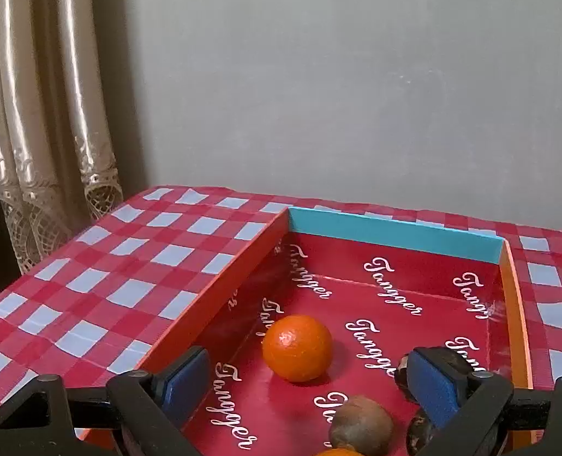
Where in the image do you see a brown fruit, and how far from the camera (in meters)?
(362, 427), 0.167 meters

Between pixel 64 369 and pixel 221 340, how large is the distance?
11.9 centimetres

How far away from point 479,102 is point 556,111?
94mm

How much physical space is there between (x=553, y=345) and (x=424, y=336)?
0.098 metres

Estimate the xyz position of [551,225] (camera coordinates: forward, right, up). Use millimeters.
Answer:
(426, 332, 9)

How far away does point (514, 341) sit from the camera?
185 mm

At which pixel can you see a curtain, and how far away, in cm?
[42,69], 48.3 cm

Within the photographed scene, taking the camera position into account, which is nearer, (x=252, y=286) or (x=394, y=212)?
(x=252, y=286)

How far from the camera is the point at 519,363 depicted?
0.165 metres

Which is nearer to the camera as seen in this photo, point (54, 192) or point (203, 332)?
point (203, 332)

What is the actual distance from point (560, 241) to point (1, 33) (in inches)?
29.11

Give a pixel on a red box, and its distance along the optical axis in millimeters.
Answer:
(517, 315), 189 millimeters

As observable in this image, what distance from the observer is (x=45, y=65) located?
487 mm

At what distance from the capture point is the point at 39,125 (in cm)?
49.4

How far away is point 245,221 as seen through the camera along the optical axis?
0.433m

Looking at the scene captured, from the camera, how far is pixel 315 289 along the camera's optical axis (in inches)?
12.27

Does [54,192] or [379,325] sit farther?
[54,192]

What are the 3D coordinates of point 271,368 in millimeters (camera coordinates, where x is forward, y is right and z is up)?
(221, -6, -79)

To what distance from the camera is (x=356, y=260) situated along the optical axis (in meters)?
0.310

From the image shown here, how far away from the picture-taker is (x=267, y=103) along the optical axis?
50.8 cm
